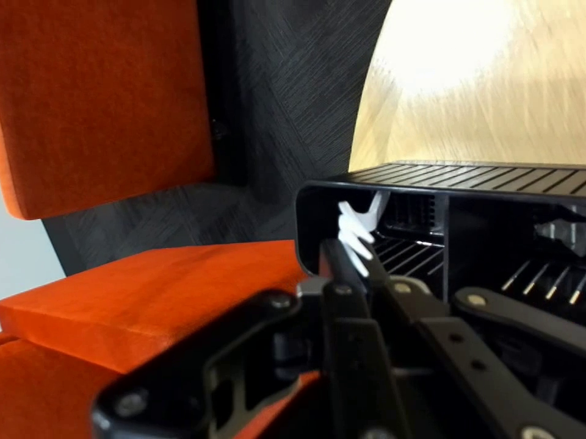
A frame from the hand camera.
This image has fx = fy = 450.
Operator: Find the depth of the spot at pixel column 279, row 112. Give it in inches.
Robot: Roughly 45in from the viewpoint.
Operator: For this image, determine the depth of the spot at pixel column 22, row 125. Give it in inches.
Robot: 30in, roughly.
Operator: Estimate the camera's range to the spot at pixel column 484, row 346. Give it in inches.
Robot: About 4in.
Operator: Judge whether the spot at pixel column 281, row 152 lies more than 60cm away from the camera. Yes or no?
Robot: Yes
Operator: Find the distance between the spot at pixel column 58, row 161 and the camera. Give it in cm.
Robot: It's about 81cm away.
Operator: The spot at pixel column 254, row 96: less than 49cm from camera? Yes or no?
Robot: No
